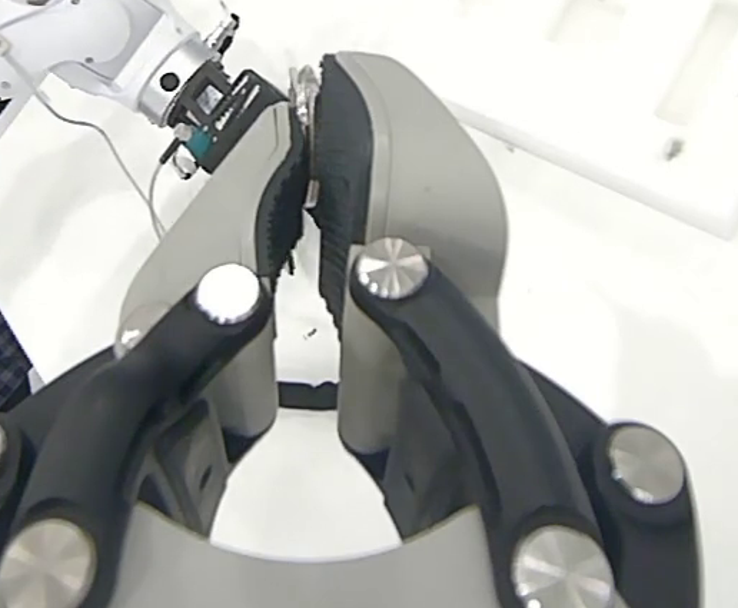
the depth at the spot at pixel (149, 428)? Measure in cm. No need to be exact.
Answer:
The spot at pixel (149, 428) sits about 7 centimeters away.
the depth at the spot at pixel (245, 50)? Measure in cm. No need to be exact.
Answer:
The spot at pixel (245, 50) sits about 63 centimeters away.
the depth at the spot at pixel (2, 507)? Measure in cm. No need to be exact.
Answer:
The spot at pixel (2, 507) sits about 7 centimeters away.
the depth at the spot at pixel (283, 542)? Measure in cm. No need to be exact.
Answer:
The spot at pixel (283, 542) sits about 54 centimeters away.
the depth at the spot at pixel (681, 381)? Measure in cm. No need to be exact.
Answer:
The spot at pixel (681, 381) sits about 45 centimeters away.
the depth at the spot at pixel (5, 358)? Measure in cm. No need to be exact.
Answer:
The spot at pixel (5, 358) sits about 85 centimeters away.
